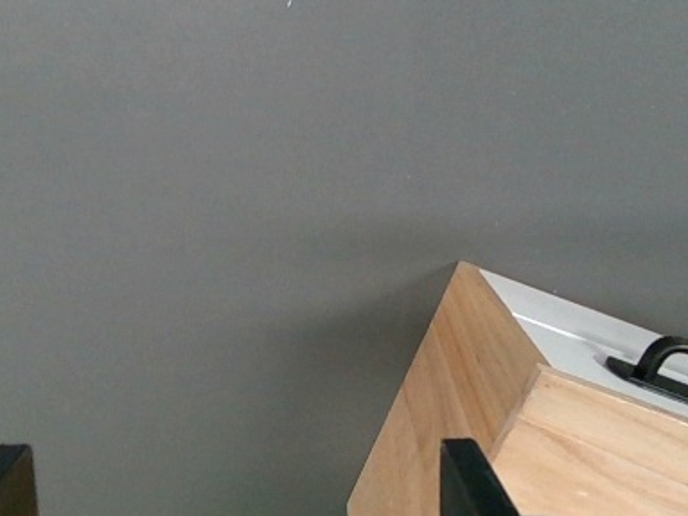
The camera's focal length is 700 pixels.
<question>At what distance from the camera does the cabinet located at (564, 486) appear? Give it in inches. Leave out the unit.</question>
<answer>16.5</answer>
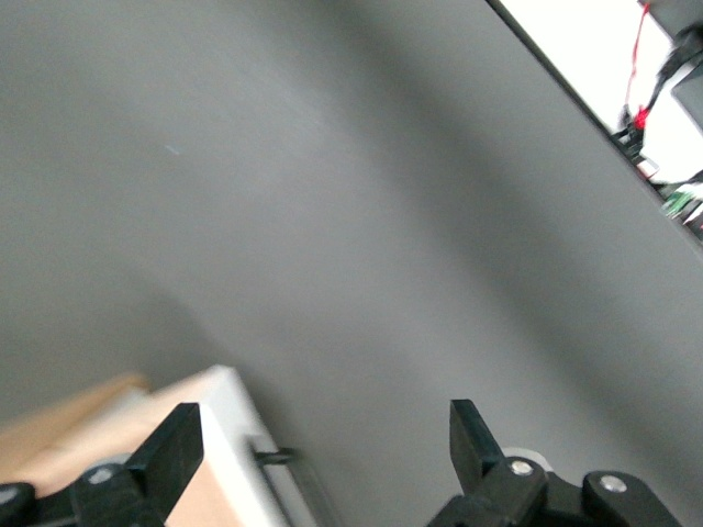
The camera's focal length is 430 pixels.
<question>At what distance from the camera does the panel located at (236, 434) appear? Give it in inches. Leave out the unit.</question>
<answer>12.9</answer>
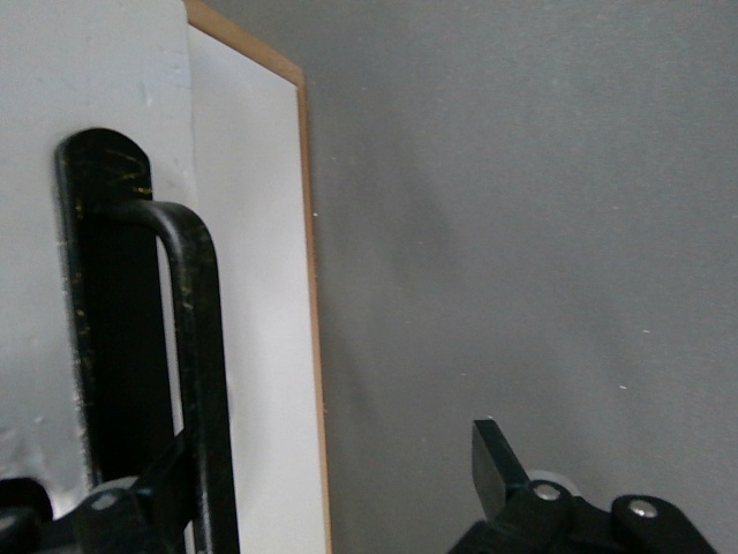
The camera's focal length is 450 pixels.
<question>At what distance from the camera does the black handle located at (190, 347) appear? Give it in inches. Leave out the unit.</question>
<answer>4.5</answer>
